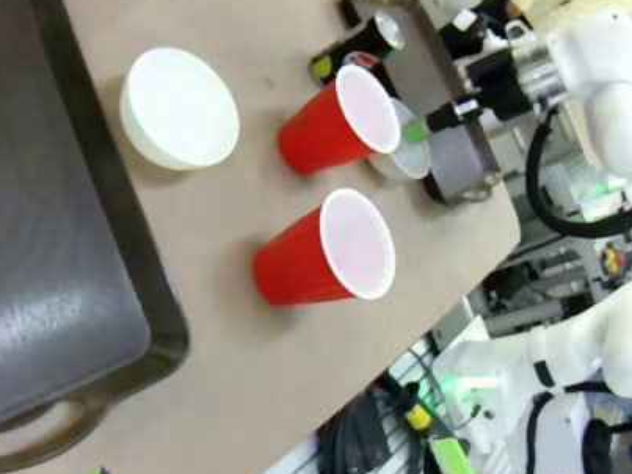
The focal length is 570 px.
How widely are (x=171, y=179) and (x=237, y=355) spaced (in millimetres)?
185

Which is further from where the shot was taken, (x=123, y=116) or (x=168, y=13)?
(x=168, y=13)

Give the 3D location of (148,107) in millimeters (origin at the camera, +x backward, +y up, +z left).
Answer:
(-465, 112, 142)

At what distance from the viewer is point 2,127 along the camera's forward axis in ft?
1.31

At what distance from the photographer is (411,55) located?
3.113ft

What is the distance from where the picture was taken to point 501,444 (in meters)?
1.12

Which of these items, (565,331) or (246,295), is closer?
(246,295)

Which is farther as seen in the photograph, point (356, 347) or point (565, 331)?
point (565, 331)

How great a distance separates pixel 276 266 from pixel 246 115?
226 millimetres

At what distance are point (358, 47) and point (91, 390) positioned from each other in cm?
51.6

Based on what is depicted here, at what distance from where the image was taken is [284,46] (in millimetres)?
789

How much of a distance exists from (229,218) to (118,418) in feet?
0.82

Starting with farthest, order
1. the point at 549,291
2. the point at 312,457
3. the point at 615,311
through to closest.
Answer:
1. the point at 549,291
2. the point at 615,311
3. the point at 312,457

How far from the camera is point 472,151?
99.4 centimetres

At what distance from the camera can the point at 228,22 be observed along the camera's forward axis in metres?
0.71

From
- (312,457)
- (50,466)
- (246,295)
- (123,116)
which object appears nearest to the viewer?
(50,466)

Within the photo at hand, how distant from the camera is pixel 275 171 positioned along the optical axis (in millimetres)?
677

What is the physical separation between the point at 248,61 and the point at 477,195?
0.46m

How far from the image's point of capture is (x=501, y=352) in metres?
1.09

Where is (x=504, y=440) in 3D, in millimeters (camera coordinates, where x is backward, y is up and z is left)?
(-1108, -419, -407)

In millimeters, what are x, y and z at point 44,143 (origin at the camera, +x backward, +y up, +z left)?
(-428, 79, 222)

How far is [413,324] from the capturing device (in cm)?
79.5

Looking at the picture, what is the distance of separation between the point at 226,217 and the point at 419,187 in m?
0.41
